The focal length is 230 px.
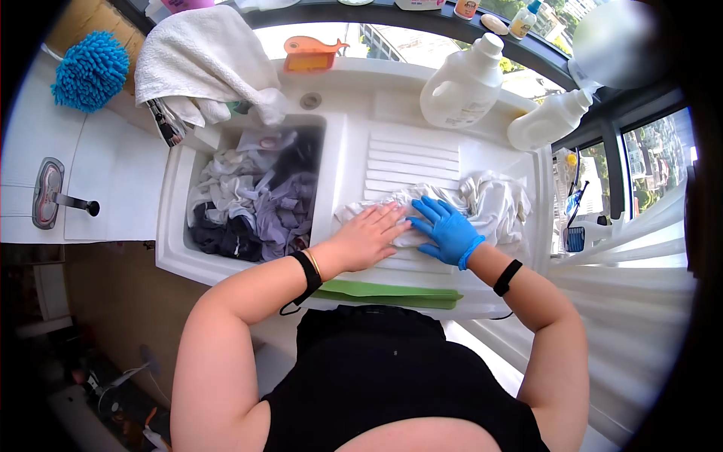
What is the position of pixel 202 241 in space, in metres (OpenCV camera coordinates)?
(-0.450, 0.066, 0.600)

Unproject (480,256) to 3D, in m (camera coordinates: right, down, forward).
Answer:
(0.254, 0.071, 0.394)

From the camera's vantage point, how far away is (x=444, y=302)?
1.605ft

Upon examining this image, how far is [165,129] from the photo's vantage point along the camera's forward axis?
275 millimetres

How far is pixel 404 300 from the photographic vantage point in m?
0.482

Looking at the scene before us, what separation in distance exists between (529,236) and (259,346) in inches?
58.41

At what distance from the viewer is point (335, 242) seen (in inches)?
16.41

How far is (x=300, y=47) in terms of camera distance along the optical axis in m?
0.434

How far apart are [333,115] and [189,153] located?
48.0 cm

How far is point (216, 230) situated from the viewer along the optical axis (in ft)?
1.966

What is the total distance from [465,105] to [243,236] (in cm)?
65.8

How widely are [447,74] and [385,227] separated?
0.338 metres

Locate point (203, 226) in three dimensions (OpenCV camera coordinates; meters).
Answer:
(-0.445, 0.022, 0.604)

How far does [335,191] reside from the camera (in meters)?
0.536

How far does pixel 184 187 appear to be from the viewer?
0.590 meters

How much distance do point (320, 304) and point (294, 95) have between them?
55.6 centimetres

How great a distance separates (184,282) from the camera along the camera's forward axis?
1.467 m

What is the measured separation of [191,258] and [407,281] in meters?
0.599
